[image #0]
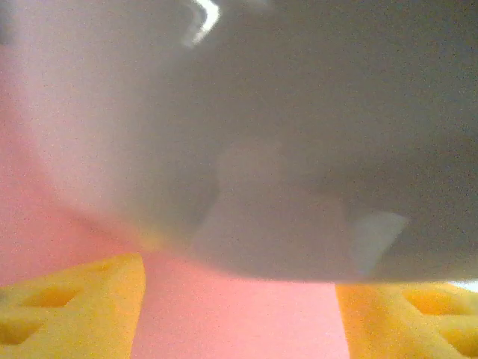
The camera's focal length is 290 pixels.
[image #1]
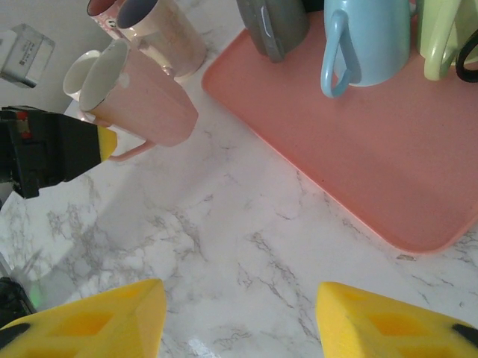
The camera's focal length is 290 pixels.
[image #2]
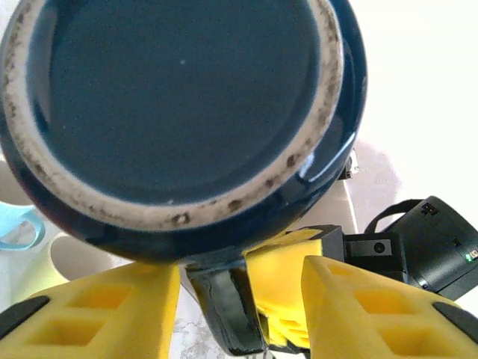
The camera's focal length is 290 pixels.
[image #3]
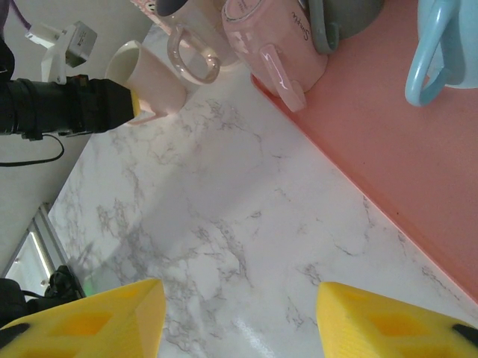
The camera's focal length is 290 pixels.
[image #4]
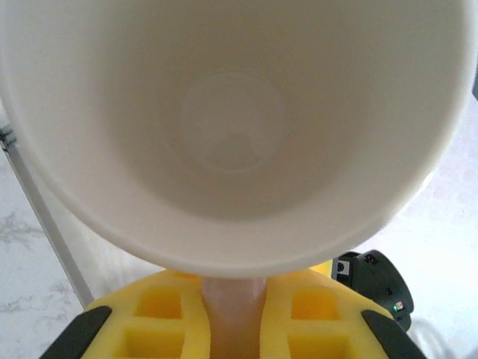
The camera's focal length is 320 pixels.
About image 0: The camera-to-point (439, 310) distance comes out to 2.7 in.
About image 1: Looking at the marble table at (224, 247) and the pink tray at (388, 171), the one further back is the marble table.
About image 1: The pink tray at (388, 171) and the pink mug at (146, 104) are 9.8 in apart.
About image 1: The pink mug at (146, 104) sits 11.5 in from the camera.
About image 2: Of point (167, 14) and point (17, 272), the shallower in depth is point (167, 14).
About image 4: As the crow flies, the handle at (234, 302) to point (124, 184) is 1.4 in.
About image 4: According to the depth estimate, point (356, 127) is 3.2 in from the camera.
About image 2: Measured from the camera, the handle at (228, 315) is 2.9 in away.
